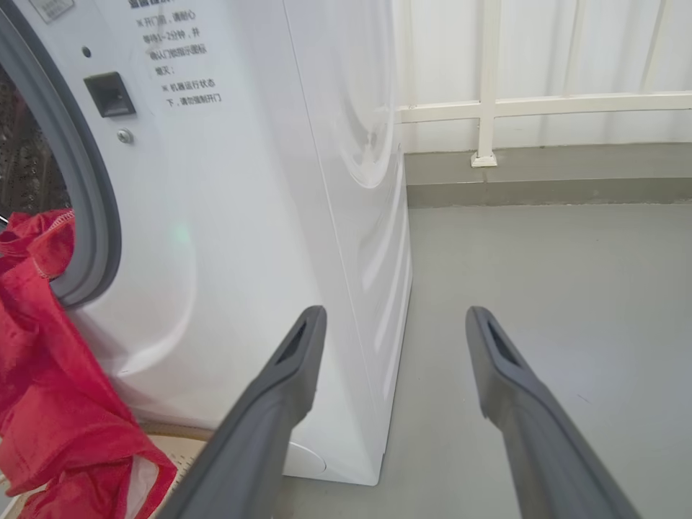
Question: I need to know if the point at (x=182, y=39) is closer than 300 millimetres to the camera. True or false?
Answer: True

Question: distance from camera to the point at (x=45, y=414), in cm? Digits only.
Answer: 32.2

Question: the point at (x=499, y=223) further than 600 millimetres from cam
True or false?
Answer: True

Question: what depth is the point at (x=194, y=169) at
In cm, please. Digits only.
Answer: 20.6

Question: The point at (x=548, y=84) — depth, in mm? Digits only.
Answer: 1027

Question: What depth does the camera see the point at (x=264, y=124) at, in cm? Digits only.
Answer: 18.4

